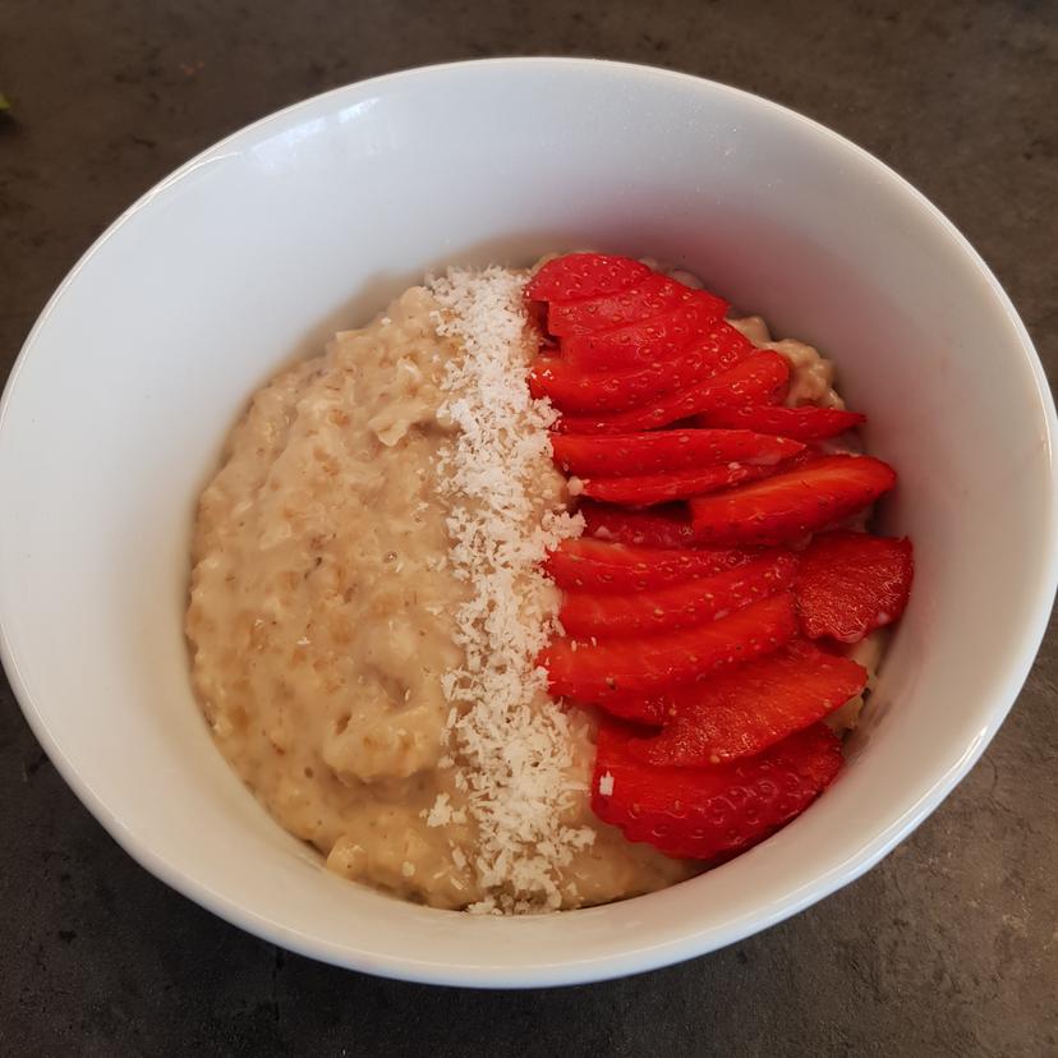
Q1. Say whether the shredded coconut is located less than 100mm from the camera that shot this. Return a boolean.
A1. false

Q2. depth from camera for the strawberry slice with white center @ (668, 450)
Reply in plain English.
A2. Relative to the camera, the strawberry slice with white center @ (668, 450) sits at a depth of 226mm.

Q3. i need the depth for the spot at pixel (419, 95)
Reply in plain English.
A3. The spot at pixel (419, 95) sits 243mm from the camera.

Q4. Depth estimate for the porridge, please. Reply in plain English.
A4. The porridge sits 222mm from the camera.

